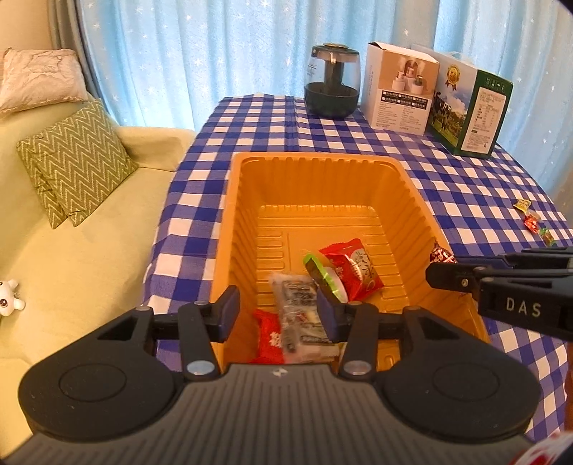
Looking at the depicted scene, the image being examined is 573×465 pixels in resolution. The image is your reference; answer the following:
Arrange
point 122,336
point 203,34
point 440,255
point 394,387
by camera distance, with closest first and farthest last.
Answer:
1. point 394,387
2. point 122,336
3. point 440,255
4. point 203,34

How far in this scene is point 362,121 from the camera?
55.2 cm

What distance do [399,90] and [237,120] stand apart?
1.162ft

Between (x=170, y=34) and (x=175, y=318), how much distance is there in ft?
3.485

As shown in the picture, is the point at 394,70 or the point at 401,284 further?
the point at 394,70

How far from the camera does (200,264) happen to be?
10.92 inches

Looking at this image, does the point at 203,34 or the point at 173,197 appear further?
the point at 203,34

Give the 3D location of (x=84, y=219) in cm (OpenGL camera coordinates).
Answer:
(-71.5, 2.7, -79.4)

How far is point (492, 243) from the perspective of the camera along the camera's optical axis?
0.306 meters

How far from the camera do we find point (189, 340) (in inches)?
2.82

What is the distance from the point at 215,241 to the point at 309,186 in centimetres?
13.5

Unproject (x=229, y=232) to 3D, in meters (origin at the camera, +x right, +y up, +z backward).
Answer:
(-0.043, -0.005, -0.227)

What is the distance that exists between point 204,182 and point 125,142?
83.8 centimetres

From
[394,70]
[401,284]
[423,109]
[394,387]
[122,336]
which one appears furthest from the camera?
[423,109]

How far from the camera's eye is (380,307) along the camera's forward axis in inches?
9.76

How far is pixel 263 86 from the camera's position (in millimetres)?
844

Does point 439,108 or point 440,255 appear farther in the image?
point 439,108

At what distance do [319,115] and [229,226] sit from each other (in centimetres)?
43.5

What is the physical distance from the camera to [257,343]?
212 millimetres

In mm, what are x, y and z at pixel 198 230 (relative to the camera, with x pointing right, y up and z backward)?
(-96, -5, -310)

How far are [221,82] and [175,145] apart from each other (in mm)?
293

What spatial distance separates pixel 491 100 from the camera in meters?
0.373

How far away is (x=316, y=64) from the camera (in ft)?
1.630
